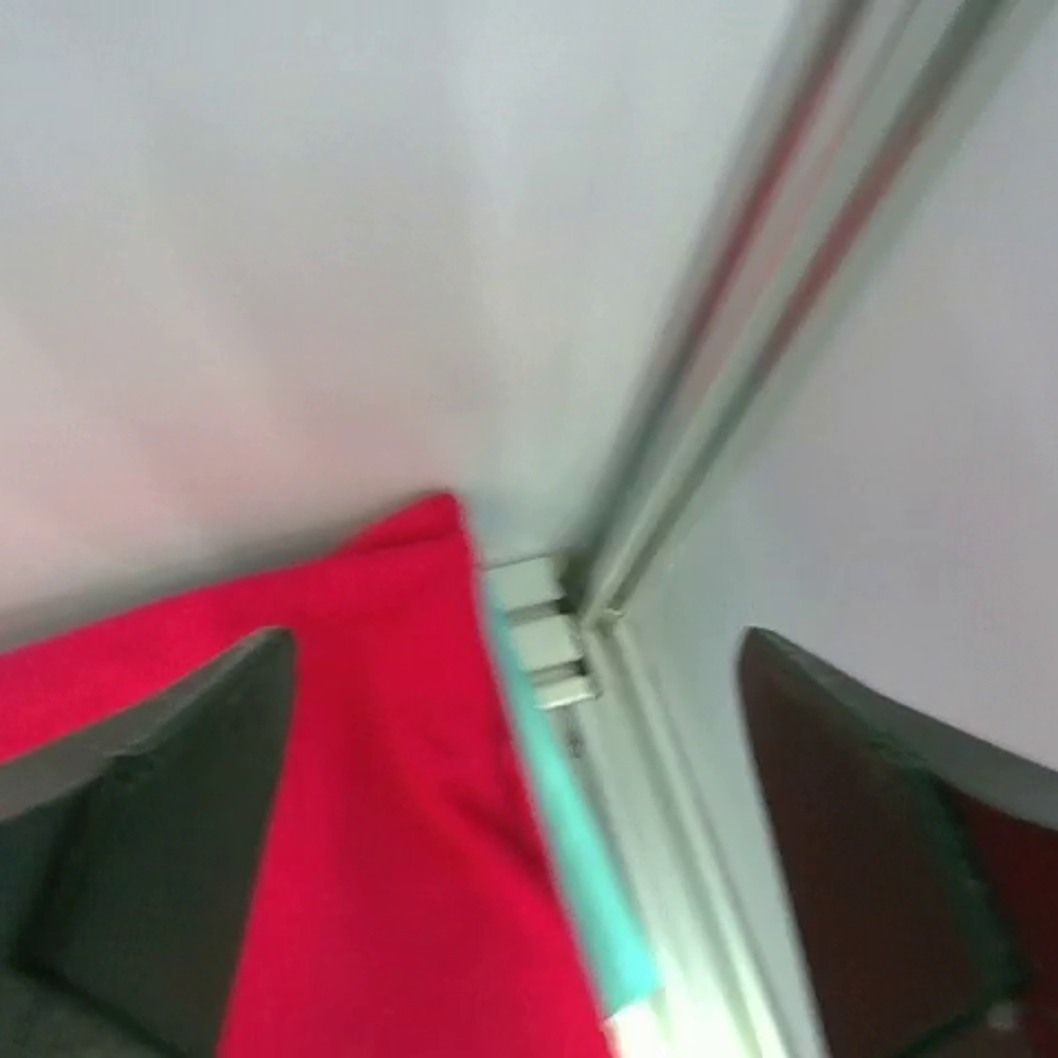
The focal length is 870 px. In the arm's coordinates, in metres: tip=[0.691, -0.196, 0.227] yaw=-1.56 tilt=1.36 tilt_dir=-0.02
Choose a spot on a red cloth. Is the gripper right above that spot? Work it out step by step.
Red cloth: at (406, 931)
Where the gripper would land: (454, 827)
Error right in the picture ≈ -0.014 m
Error up in the picture ≈ -0.033 m
Picture right, in the arm's axes = (cos(yaw), sin(yaw)) = (cos(-1.56), sin(-1.56)) = (0.011, -1.000)
Picture up, in the arm's axes = (-sin(yaw), cos(yaw)) = (1.000, 0.011)
Move = error right * picture right + error up * picture up = -0.014 * (0.011, -1.000) + (-0.033) * (1.000, 0.011) = (-0.033, 0.014) m
Goal = tip + move = (0.691, -0.196) + (-0.033, 0.014) = (0.658, -0.182) m
Distance to move = sqrt((-0.033)^2 + 0.014^2) = 0.036 m
Lined up (within 0.02 m)? 0.036 >= 0.02, so no
